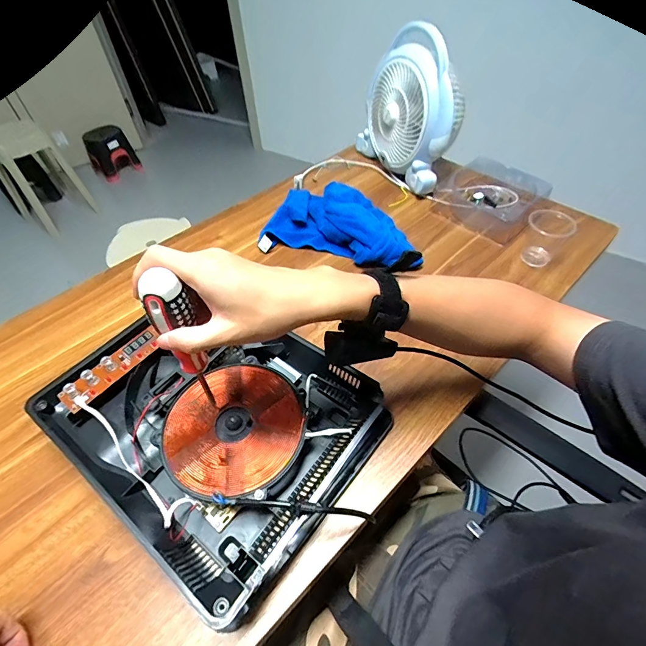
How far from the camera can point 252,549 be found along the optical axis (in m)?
0.369

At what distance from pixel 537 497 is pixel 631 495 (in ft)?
0.401

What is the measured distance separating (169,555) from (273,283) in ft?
0.938

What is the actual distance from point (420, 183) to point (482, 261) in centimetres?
25.0

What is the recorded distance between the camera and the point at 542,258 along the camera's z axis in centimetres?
65.3

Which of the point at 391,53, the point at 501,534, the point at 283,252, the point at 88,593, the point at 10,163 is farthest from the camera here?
the point at 10,163

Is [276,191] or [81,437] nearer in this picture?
[81,437]

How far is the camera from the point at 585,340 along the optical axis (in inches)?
12.55

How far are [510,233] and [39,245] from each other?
7.553 feet

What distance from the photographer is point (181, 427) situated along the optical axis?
0.418 metres

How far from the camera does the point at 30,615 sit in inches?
14.18

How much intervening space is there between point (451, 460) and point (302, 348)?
1.430 feet

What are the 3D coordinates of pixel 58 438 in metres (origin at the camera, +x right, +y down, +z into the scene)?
(-0.291, 0.127, 0.412)

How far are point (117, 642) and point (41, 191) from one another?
266.5 cm

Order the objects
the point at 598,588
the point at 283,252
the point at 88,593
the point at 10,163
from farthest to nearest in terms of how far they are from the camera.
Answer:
1. the point at 10,163
2. the point at 283,252
3. the point at 88,593
4. the point at 598,588

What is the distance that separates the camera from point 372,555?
1.636ft

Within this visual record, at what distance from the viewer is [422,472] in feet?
1.890

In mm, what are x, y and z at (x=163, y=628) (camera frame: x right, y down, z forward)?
(-149, 286, 350)

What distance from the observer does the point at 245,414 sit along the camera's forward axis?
427 millimetres

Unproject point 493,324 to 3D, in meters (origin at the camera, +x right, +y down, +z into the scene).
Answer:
(0.159, 0.001, 0.350)

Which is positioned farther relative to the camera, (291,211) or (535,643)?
(291,211)

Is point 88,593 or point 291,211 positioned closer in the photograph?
point 88,593

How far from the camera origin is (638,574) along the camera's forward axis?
23.2 centimetres
